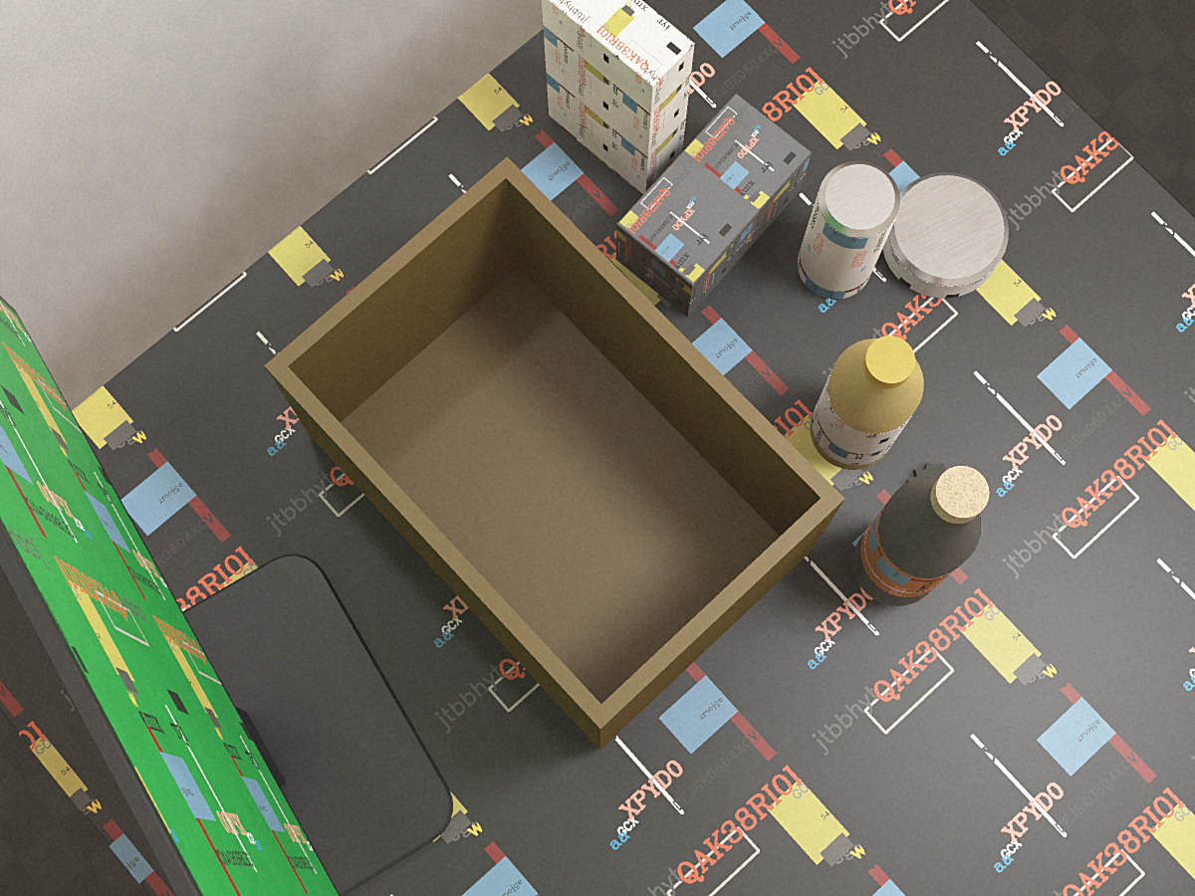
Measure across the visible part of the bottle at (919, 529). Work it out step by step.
Physical size ≈ 5.7 cm
Opposite edges: (889, 499), (957, 567)
Size in the image = √((957 - 889)² + (567 - 499)²) = 96 px
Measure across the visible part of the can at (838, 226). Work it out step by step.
Physical size ≈ 5.1 cm
Opposite edges: (810, 215), (883, 244)
Size in the image = √((883 - 810)² + (244 - 215)²) = 79 px
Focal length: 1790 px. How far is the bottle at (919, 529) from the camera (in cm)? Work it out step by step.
Depth = focal length · physical size / size in the image = 1790 · 5.7 / 96 = 106.3 cm
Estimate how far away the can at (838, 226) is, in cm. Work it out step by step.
Depth = focal length · physical size / size in the image = 1790 · 5.1 / 79 = 115.6 cm
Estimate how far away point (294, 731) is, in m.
1.20
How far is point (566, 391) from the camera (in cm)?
125.9
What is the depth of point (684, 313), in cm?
127.0
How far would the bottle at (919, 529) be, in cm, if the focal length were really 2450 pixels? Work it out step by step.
Depth = focal length · physical size / size in the image = 2450 · 5.7 / 96 = 145.5 cm
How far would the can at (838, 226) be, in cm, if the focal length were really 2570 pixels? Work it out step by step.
Depth = focal length · physical size / size in the image = 2570 · 5.1 / 79 = 165.9 cm
